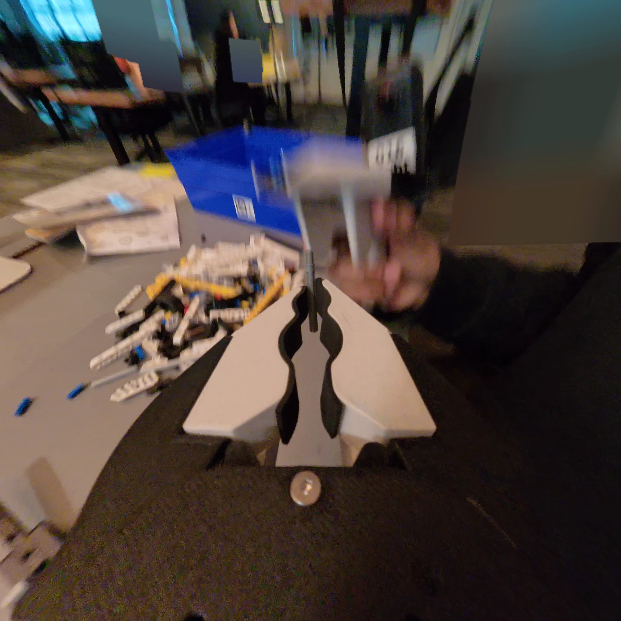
Question: Measure point (371, 182) to point (473, 332), straight line. Use cm. Roughly is fine.
Answer: 23 centimetres

Question: Looking at this photo, what's the depth of point (96, 73) (cm)? Roughly is fine.
Answer: 177 centimetres

Question: As seen in the photo, which lies farther from the camera: point (82, 351) or point (202, 109)?
Answer: Point (202, 109)

Question: what depth is point (364, 229) at
Use cm. Roughly is fine.
Answer: 15 centimetres

Question: How far is point (473, 332) from me, looking through this camera (cm)? Roughly is fine.
Answer: 29 centimetres

Question: depth of point (128, 198)
Use cm. Roughly is fine.
Answer: 53 centimetres

Question: Judge whether point (371, 182) lies more than 30 centimetres away from the camera. Write 1 for yes and 0 for no.
Answer: 0

